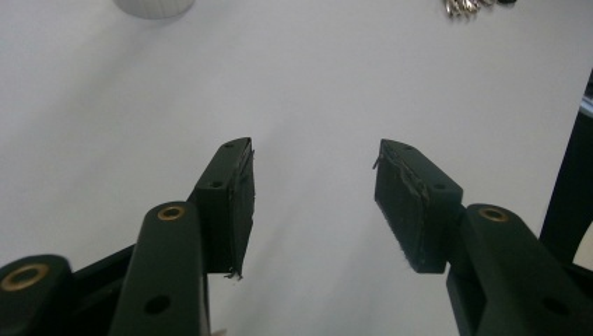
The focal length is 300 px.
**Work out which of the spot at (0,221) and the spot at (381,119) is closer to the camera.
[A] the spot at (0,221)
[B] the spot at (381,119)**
[A]

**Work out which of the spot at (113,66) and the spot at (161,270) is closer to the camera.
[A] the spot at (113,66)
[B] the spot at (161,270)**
[B]

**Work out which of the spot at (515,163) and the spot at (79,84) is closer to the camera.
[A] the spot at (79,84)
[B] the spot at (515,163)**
[A]

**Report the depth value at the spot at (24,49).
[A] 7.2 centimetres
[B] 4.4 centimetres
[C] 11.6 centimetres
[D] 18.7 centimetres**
[D]

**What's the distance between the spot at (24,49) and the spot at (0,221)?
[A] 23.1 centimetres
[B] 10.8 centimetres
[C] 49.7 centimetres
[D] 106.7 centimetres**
[B]

